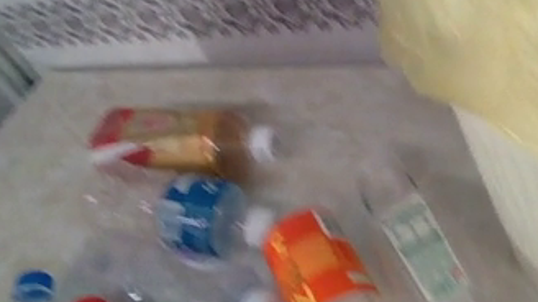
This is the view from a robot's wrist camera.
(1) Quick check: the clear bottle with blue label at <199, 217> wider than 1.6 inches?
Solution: Yes
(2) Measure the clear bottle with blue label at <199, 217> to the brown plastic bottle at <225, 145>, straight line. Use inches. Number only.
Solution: 3.1
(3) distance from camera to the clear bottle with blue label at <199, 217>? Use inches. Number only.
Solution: 19.4
